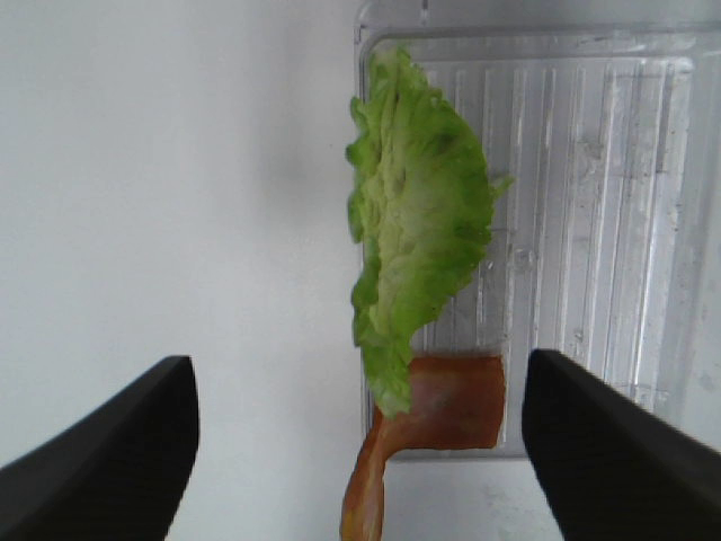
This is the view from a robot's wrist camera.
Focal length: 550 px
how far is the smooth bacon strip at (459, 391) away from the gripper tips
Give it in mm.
Measured from the fingertips, the smooth bacon strip at (459, 391) is 129 mm away.
